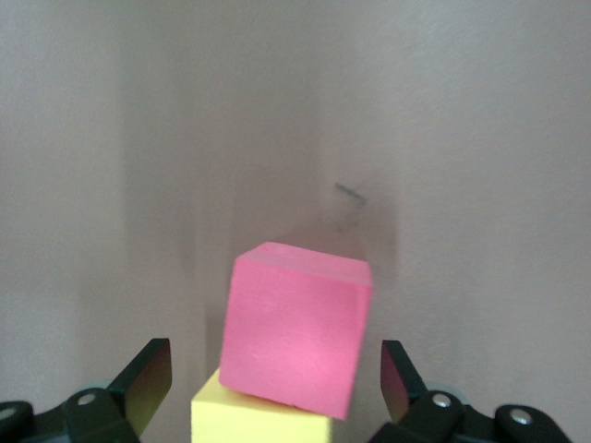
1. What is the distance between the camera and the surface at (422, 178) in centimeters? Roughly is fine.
20 centimeters
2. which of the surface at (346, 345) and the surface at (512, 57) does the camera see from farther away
the surface at (512, 57)
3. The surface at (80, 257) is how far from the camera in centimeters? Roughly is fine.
23 centimeters
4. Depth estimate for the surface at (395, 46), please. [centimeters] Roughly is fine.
19 centimeters
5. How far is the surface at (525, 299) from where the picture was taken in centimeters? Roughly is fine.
19 centimeters
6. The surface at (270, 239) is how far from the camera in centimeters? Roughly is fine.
21 centimeters
